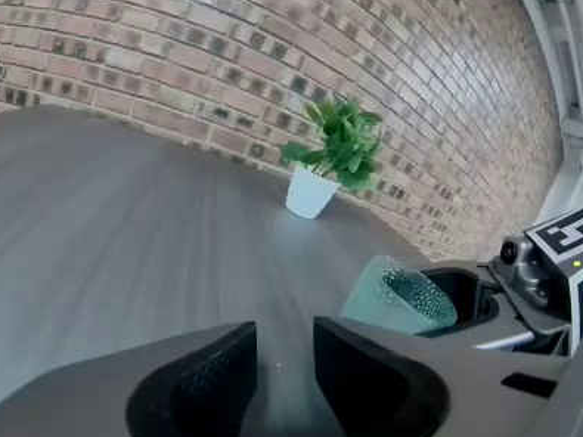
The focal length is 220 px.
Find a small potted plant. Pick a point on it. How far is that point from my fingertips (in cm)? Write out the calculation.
Where the fingertips would meet: at (302, 307), depth ≈ 11.0 cm
Small potted plant: at (349, 149), depth ≈ 41.2 cm
Ahead = object depth − fingertip depth = 41.2 − 11.0 = 30.2 cm
Right of the fingertips ≈ 11.1 cm
Down from the fingertips ≈ -16.1 cm
Straight-line distance = √(ahead² + right² + down²) = √(30.2² + 11.1² + (-16.1)²) = 36.0 cm
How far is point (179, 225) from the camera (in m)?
0.26
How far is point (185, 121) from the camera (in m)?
0.59
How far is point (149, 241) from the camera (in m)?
0.21
